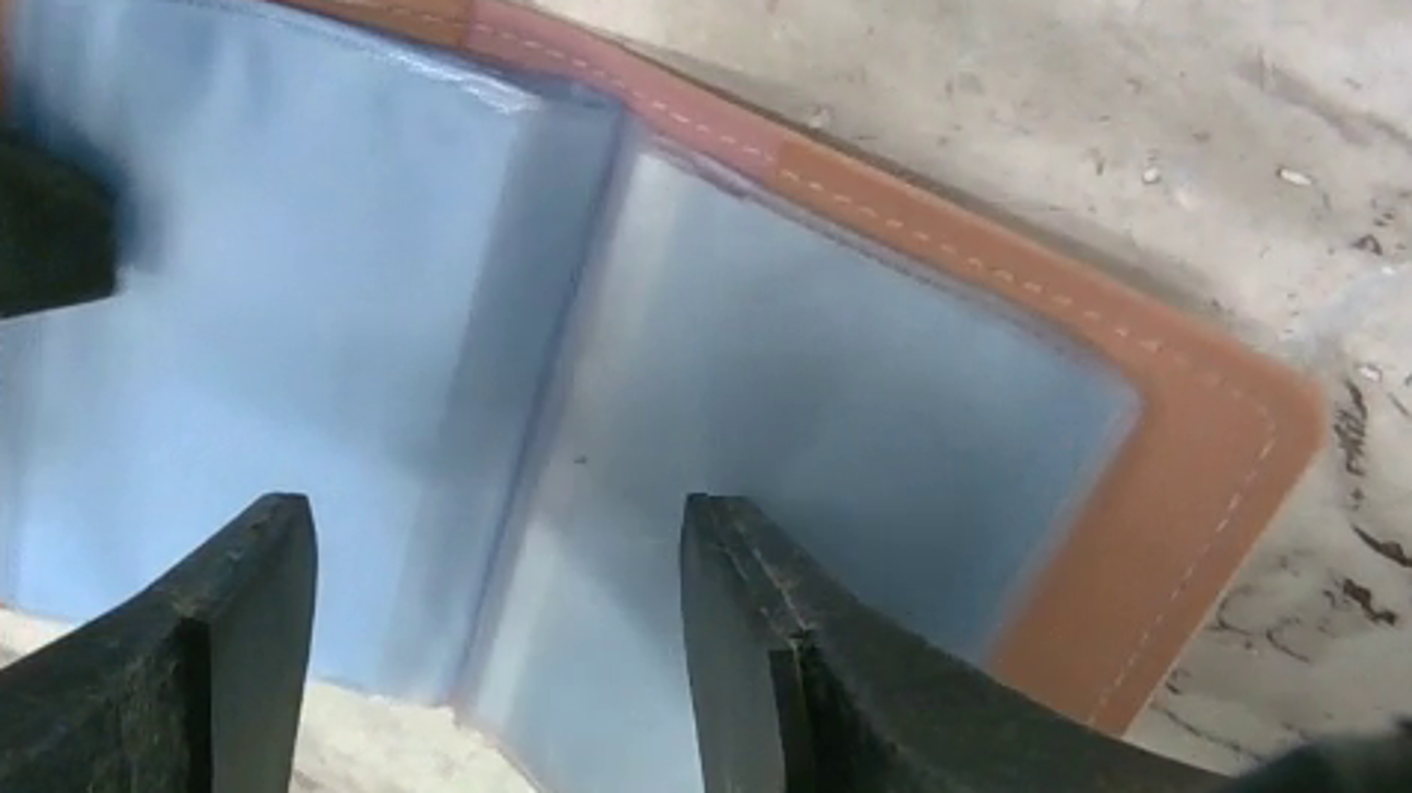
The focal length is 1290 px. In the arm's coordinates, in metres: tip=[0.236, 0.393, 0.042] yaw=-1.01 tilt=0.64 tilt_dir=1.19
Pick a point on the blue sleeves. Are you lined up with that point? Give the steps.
Blue sleeves: pixel (601, 354)
Spot straight below the gripper: (567, 452)
Gap right in the image ≈ 0.005 m
Gap up in the image ≈ 0.015 m
Image right, in the arm's axes = (cos(yaw), sin(yaw)) = (cos(-1.01), sin(-1.01)) = (0.532, -0.847)
Image up, in the arm's axes = (-sin(yaw), cos(yaw)) = (0.847, 0.532)
Move = gap right * image right + gap up * image up = 0.005 * (0.532, -0.847) + 0.015 * (0.847, 0.532) = (0.015, 0.004) m
Goal = tip + move = (0.236, 0.393) + (0.015, 0.004) = (0.251, 0.397) m
Distance to move = sqrt(0.015^2 + 0.004^2) = 0.016 m
Lined up (within 0.02 m)? 0.016 < 0.02, so yes
